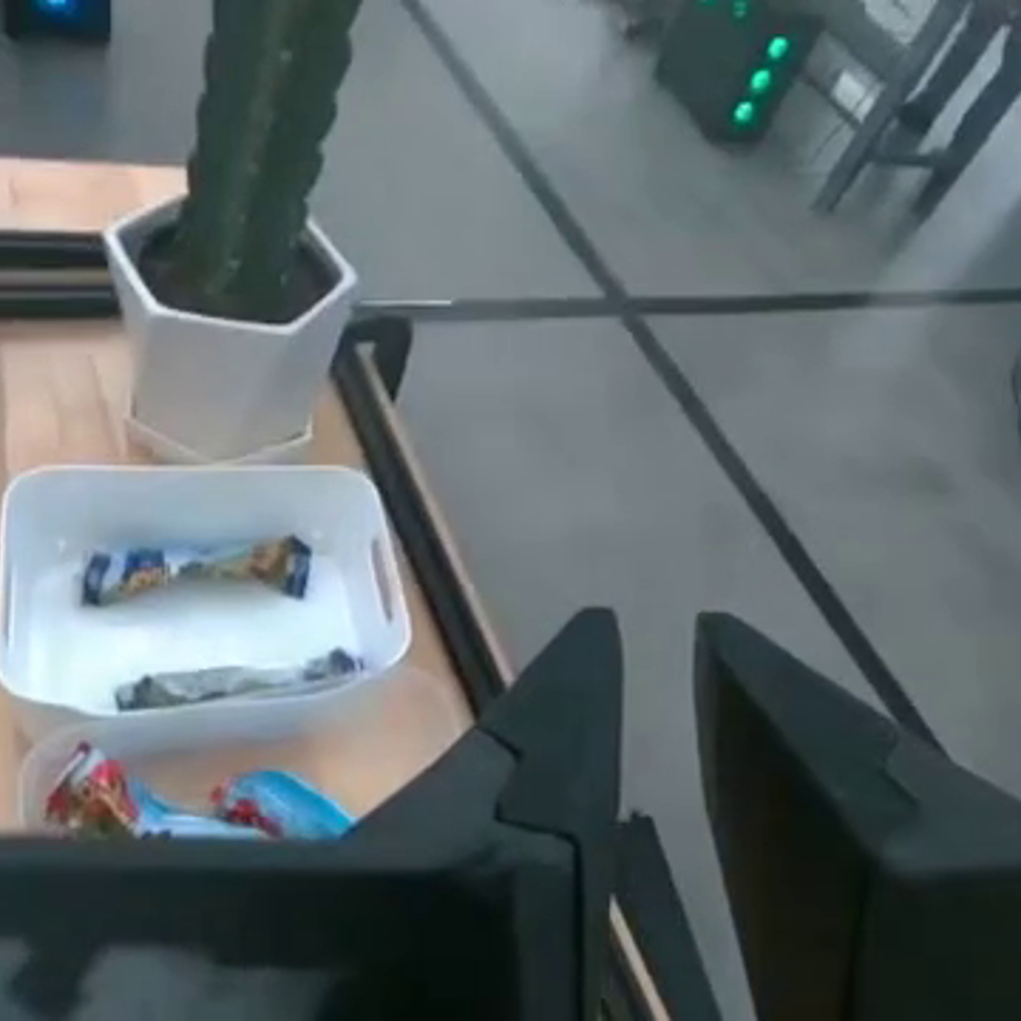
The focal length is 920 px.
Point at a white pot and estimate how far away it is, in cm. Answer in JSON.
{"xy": [228, 370], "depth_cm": 54.1}
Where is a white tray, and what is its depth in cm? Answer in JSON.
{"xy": [75, 650], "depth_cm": 50.6}
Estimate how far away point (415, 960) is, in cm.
3.4
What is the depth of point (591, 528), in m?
1.935
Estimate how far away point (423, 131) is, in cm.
276.0
